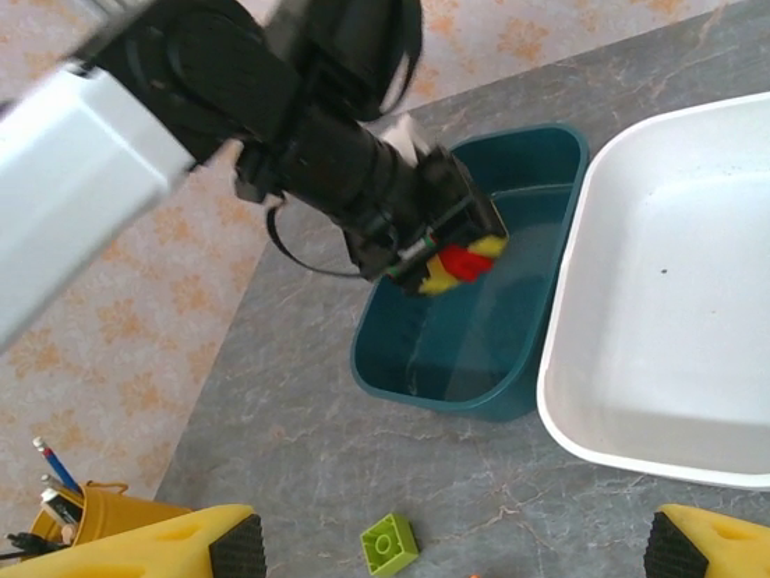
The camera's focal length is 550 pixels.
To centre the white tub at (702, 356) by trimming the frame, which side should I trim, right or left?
left
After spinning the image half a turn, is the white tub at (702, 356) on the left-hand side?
yes
